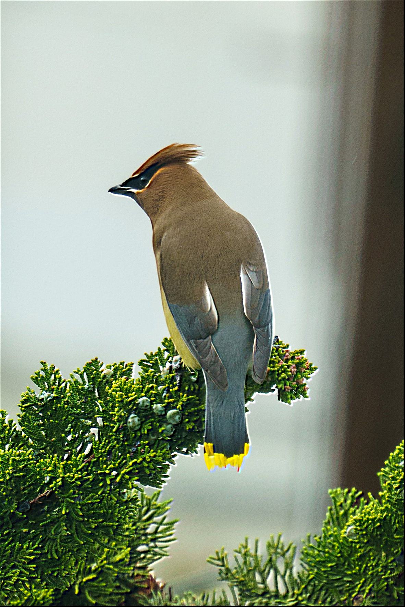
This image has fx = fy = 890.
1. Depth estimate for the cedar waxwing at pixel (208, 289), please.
approximately 0.413 metres
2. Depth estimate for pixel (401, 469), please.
approximately 0.405 metres
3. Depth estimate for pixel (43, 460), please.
approximately 0.368 metres
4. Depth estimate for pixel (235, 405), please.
approximately 0.398 metres
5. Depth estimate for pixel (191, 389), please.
approximately 0.409 metres
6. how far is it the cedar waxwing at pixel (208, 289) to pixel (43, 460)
approximately 0.109 metres
